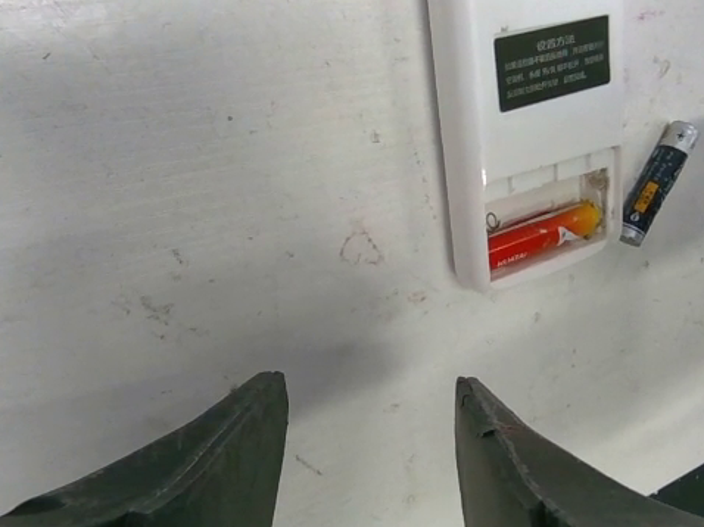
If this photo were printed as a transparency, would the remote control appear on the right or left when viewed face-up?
right

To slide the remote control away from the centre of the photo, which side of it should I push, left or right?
left

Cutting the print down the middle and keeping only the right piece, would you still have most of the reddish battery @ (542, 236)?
yes

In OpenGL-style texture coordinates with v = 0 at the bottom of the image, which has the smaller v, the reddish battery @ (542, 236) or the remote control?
the reddish battery

